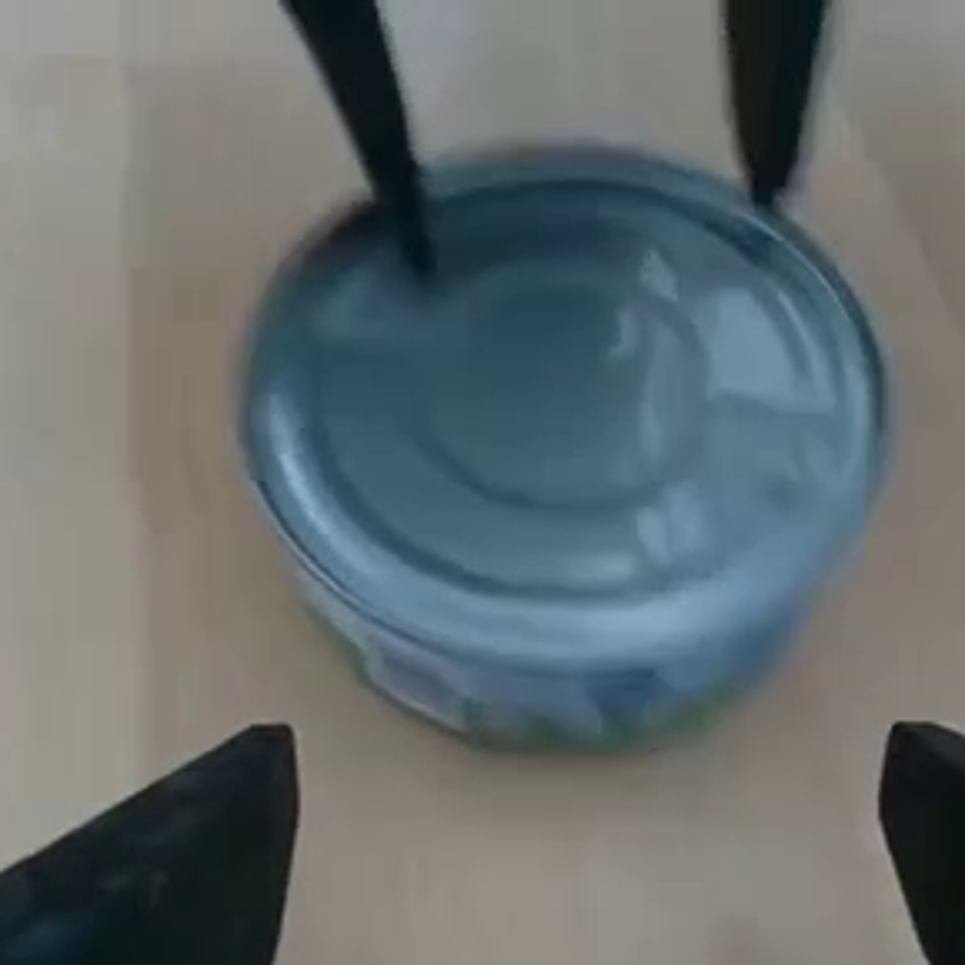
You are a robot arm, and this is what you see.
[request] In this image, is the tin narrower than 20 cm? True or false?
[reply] True.
